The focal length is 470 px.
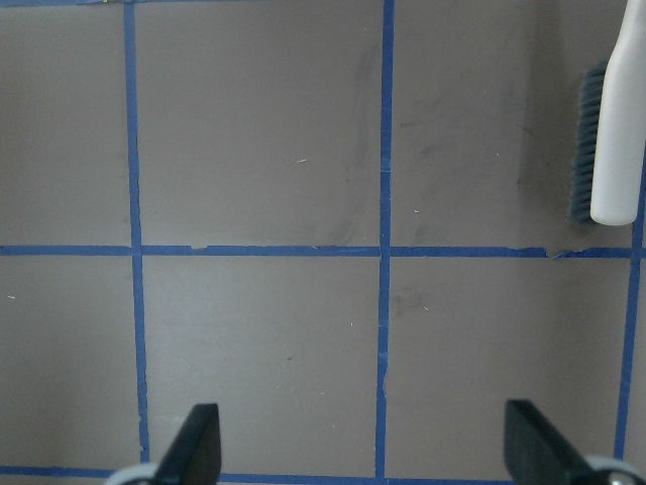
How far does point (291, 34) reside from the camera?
432 mm

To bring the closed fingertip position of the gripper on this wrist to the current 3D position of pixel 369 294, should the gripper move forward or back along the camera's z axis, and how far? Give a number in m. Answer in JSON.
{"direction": "forward", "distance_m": 0.298}

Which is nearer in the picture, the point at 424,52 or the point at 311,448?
the point at 424,52

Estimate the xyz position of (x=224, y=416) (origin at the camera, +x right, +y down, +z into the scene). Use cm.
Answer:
(-10.3, 17.7, 48.1)

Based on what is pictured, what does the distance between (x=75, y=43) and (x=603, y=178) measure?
49.1 cm

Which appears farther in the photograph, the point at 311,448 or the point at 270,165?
the point at 311,448

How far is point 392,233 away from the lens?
45.0 centimetres

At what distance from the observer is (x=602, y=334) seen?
0.452 metres

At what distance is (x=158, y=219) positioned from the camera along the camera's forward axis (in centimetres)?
46.0

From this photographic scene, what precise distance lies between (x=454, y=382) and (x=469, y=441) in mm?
64

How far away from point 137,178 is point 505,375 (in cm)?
40.8

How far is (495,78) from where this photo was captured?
1.405 ft

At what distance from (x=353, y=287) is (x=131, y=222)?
227 millimetres

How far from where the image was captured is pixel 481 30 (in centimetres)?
42.4

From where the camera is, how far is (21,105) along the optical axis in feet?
1.485

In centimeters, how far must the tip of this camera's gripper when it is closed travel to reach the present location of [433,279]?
30.8

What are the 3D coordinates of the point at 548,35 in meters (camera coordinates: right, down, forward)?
(0.203, -0.188, 0.422)

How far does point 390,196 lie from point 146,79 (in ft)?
0.841

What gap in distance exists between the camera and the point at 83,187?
1.507ft

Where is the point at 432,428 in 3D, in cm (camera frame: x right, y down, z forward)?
(10.9, 18.6, 47.2)

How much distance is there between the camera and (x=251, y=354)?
472mm

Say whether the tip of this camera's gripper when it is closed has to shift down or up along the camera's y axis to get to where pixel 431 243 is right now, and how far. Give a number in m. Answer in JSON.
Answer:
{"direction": "up", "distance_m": 0.059}

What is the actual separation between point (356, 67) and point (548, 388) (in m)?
0.362

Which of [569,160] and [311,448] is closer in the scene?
[569,160]

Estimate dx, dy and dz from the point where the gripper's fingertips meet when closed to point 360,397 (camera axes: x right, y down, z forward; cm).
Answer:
(2.4, 9.7, 31.1)
